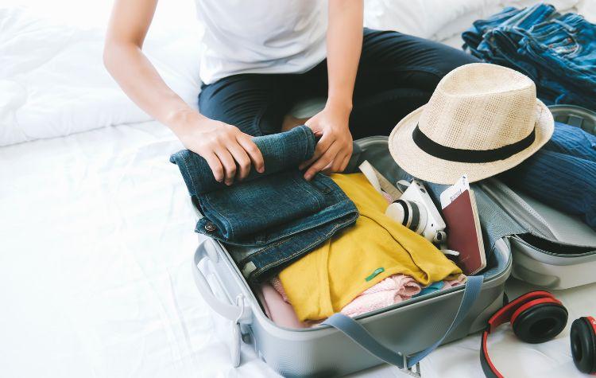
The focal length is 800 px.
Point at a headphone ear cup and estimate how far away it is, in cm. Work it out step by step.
Position in the image: (540, 322)
Opposite edges: (514, 332), (566, 312)
Span in pixels = √((566 − 514)² + (332 − 312)²) = 56 px
Physical span ≈ 7.8 cm
Depth = focal length × physical span / span in pixels = 800 × 7.8 / 56 = 111.4 cm
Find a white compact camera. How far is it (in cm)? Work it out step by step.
Position in the image: (418, 213)
Opposite edges: (401, 195), (444, 241)
Span in pixels = √((444 − 401)² + (241 − 195)²) = 63 px
Physical span ≈ 9.6 cm
Depth = focal length × physical span / span in pixels = 800 × 9.6 / 63 = 121.9 cm
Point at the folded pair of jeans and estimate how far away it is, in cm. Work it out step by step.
Position in the image: (268, 204)
Opposite edges: (194, 199), (356, 212)
Span in pixels = √((356 − 194)² + (212 − 199)²) = 163 px
Physical span ≈ 23.4 cm
Depth = focal length × physical span / span in pixels = 800 × 23.4 / 163 = 114.8 cm
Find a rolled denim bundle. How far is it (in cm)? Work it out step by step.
Position in the image: (268, 147)
Opposite edges: (183, 176), (315, 142)
Span in pixels = √((315 − 183)² + (176 − 142)²) = 136 px
Physical span ≈ 20.2 cm
Depth = focal length × physical span / span in pixels = 800 × 20.2 / 136 = 118.8 cm
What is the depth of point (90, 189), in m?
1.435
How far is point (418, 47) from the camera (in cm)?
154.4
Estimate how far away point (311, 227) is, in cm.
113.7
